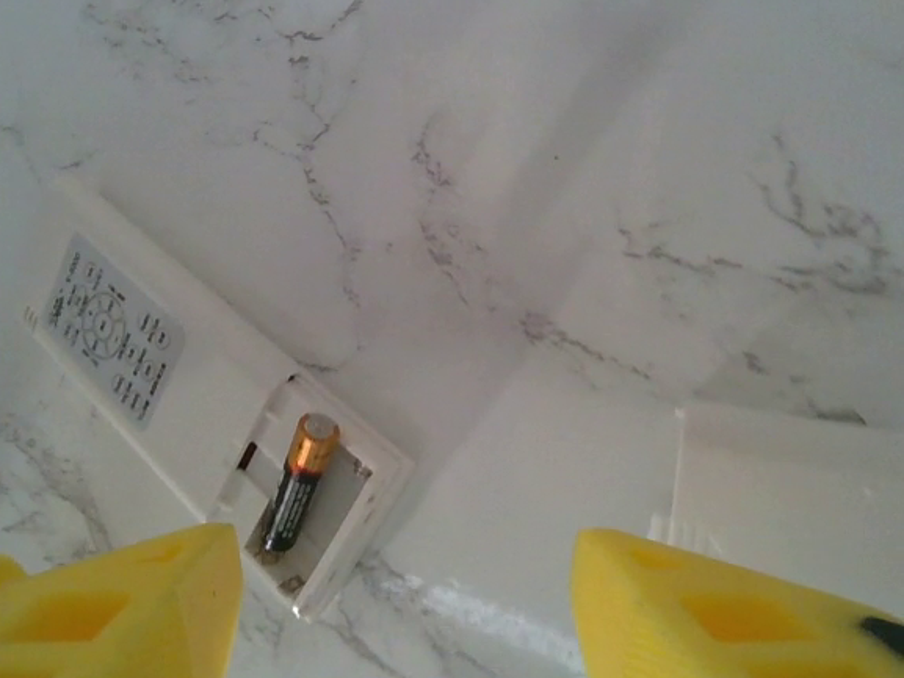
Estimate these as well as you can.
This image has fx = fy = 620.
To be level with the battery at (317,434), the gripper must still advance 5.2 cm.
To center on the battery, the arm must translate left.
